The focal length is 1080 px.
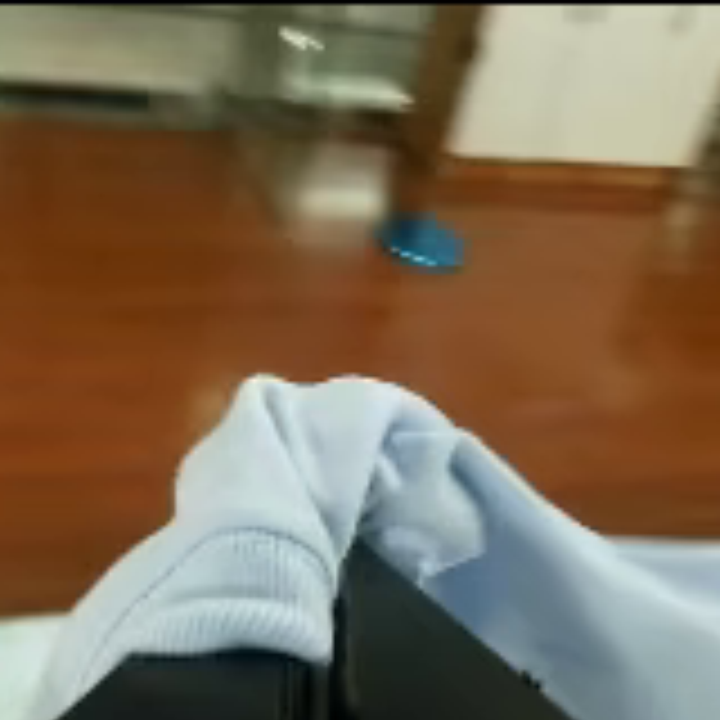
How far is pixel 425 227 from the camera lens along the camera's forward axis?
178.0 centimetres

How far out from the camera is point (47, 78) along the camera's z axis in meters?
1.740

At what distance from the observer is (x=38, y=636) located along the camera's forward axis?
858 mm

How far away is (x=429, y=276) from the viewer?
166.5 cm

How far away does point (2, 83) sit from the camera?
1.713 metres

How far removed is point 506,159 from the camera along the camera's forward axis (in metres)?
2.015

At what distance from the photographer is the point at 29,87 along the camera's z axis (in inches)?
68.34
